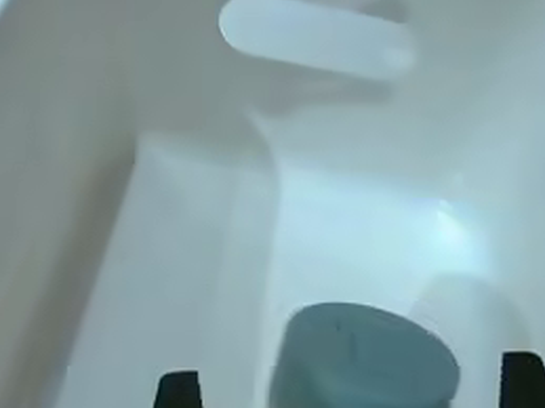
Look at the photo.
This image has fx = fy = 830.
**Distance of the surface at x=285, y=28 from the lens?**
The camera is 33.9 centimeters from the surface at x=285, y=28.

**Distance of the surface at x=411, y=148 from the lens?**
The camera is 36.0 centimeters from the surface at x=411, y=148.

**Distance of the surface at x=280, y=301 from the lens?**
The camera is 33.7 centimeters from the surface at x=280, y=301.

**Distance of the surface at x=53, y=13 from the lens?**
The camera is 28.7 centimeters from the surface at x=53, y=13.

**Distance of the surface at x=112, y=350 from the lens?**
The camera is 31.3 centimeters from the surface at x=112, y=350.

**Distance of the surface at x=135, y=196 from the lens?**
The camera is 35.8 centimeters from the surface at x=135, y=196.

